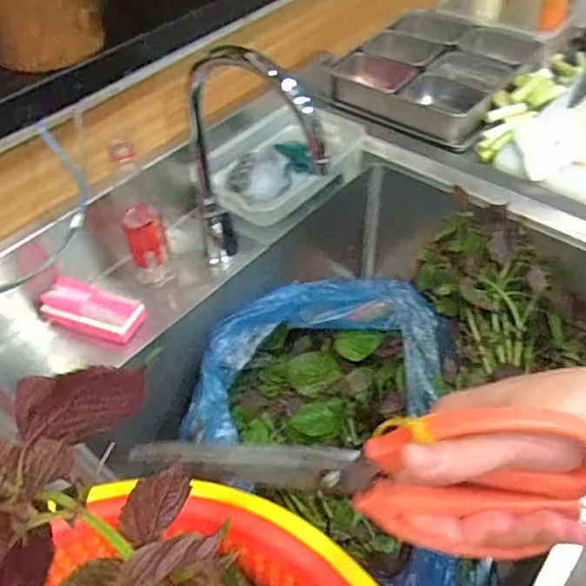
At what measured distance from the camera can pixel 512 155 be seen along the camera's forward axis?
0.971 m

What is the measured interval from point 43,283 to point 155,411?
0.799ft

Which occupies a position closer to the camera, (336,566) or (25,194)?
(336,566)

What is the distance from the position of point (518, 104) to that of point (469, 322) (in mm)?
408

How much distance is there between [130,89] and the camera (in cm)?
78.4

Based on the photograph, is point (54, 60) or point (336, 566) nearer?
point (336, 566)

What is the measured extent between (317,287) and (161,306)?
23.8cm

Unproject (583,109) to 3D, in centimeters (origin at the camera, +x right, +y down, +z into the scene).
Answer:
(50.2, -31.7, 104.0)

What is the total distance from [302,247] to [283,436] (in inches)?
17.90

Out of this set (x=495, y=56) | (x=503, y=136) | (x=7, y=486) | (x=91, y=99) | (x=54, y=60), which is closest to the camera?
(x=7, y=486)

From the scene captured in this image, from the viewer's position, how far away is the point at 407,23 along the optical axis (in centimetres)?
118.2

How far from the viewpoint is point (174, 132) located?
87.0 cm

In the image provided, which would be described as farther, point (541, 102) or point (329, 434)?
point (541, 102)

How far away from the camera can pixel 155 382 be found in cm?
88.7

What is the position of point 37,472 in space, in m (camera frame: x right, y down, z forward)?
(-0.106, 0.074, 0.250)

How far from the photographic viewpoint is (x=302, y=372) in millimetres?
958

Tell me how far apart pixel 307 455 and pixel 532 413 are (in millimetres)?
103

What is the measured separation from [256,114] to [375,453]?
31.27 inches

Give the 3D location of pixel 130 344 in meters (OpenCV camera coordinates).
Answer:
(-0.215, 0.069, 0.798)

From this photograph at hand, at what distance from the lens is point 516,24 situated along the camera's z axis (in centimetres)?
117.9

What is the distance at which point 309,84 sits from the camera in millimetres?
1095

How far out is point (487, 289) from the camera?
915 mm

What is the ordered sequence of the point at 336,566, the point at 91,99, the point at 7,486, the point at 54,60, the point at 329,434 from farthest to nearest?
the point at 329,434 > the point at 91,99 > the point at 54,60 > the point at 336,566 > the point at 7,486
